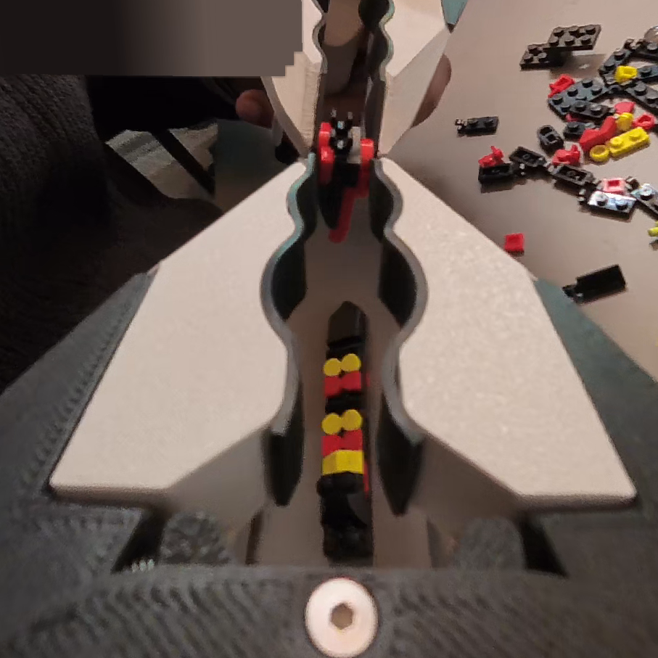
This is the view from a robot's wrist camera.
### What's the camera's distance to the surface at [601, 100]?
26.0 centimetres

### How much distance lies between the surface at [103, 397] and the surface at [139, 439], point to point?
0.9 centimetres

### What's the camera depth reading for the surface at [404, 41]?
16.8 centimetres

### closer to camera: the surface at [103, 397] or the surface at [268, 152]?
the surface at [103, 397]

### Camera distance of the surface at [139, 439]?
7.3 centimetres

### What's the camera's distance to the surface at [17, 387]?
7.9 centimetres

